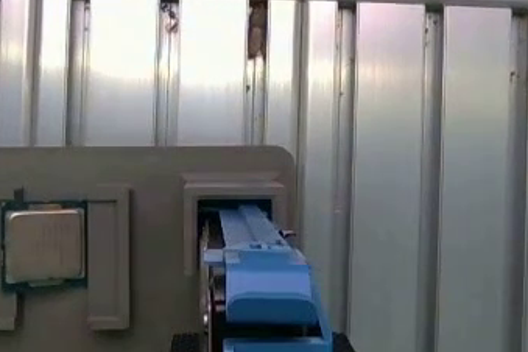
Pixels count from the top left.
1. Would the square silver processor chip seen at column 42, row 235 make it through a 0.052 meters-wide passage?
yes
